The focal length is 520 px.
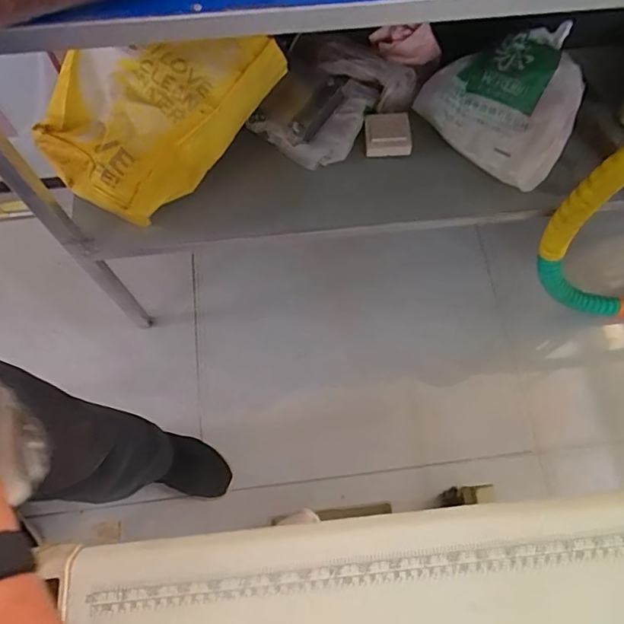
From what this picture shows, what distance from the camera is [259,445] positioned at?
1656 millimetres

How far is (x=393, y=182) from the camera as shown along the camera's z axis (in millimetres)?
1022

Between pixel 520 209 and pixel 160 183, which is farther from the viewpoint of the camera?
pixel 520 209

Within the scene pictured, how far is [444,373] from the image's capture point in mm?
1563

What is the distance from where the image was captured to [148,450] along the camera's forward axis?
97.0 cm

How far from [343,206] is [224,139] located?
0.824 ft

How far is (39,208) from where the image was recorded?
2.601 ft

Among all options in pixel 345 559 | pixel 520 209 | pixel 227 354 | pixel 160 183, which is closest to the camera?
pixel 345 559

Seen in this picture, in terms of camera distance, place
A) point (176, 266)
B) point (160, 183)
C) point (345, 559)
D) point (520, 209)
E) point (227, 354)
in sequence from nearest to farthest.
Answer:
point (345, 559) < point (160, 183) < point (520, 209) < point (176, 266) < point (227, 354)

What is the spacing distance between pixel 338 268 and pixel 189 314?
417 mm

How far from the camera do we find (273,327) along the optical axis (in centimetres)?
143.6

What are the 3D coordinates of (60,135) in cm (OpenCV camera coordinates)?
(-44.1, -31.0, 90.4)

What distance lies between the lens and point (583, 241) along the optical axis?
5.077ft

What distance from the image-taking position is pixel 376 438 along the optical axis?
1.624 m

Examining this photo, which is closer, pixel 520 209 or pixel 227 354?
pixel 520 209

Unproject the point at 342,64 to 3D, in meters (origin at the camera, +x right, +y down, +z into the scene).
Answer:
(0.060, -0.495, 1.030)

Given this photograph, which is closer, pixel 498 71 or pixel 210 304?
pixel 498 71

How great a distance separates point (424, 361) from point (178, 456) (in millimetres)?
774

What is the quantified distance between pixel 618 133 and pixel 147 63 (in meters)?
0.946

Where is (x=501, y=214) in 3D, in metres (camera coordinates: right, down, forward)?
(0.371, -0.192, 1.011)

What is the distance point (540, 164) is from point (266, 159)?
0.515 meters

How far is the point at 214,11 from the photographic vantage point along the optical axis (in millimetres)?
526

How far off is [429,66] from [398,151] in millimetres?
199
